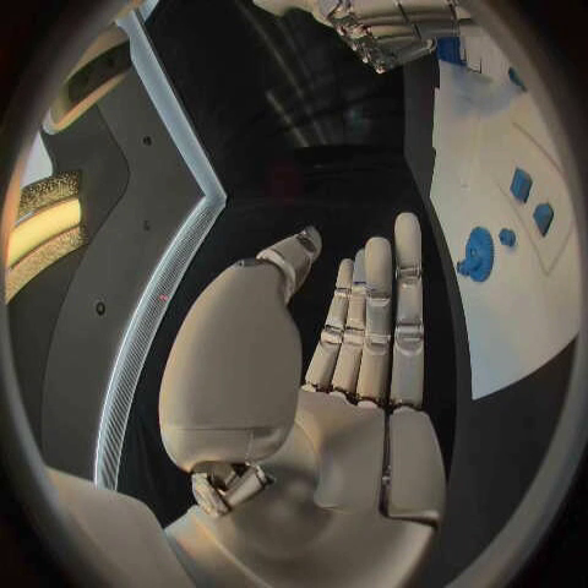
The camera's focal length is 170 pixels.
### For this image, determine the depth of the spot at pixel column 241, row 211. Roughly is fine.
1284 millimeters

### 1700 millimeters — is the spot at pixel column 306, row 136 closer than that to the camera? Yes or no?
yes

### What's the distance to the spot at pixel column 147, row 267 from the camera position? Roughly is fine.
1001 millimeters

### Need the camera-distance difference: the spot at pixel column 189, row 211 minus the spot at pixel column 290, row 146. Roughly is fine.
211 millimeters

